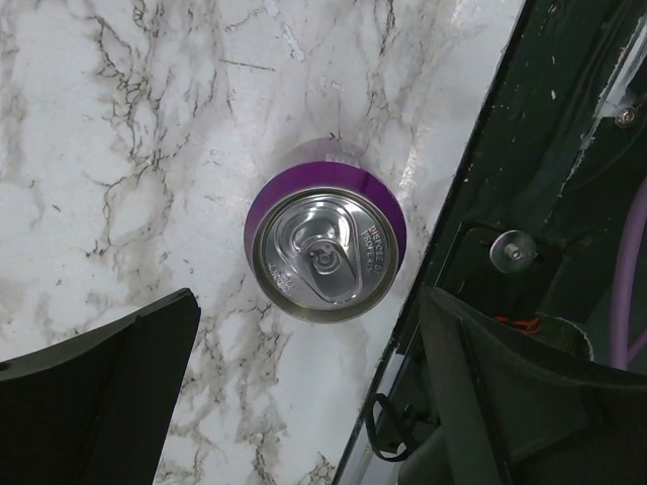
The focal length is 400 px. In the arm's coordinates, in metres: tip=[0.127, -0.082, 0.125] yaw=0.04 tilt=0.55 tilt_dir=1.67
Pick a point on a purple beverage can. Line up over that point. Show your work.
Purple beverage can: at (327, 227)
Spot straight below the gripper: (308, 296)
Offset right in the picture: about 0.007 m
Offset up in the picture: about 0.027 m
Picture right, in the arm's axes = (cos(yaw), sin(yaw)) = (cos(0.04), sin(0.04)) = (0.999, 0.040)
Picture up, in the arm's axes = (-sin(yaw), cos(yaw)) = (-0.040, 0.999)
Move = offset right * picture right + offset up * picture up = 0.007 * (0.999, 0.040) + 0.027 * (-0.040, 0.999) = (0.006, 0.027) m
Goal = tip + move = (0.127, -0.082) + (0.006, 0.027) = (0.133, -0.055) m
Distance to move = sqrt(0.006^2 + 0.027^2) = 0.028 m
Lined up before moving (within 0.02 m)? 0.028 >= 0.02, so no
